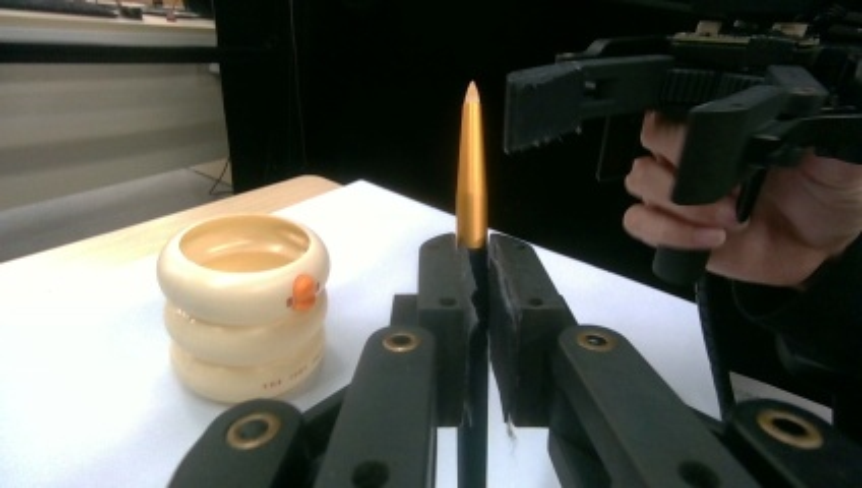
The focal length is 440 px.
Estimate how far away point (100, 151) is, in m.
1.354
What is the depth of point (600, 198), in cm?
92.8
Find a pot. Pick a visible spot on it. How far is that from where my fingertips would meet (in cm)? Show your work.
Where the fingertips would meet: pixel (471, 269), depth ≈ 11.2 cm
Pot: pixel (244, 306), depth ≈ 24.4 cm
Forward = object depth - fingertip depth = 24.4 - 11.2 = 13.2 cm
Right of the fingertips ≈ -11.3 cm
Down from the fingertips ≈ 2.8 cm
Total distance = sqrt(forward^2 + right^2 + down^2) = sqrt(13.2^2 + (-11.3)^2 + 2.8^2) = 17.6 cm
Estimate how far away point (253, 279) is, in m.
0.243
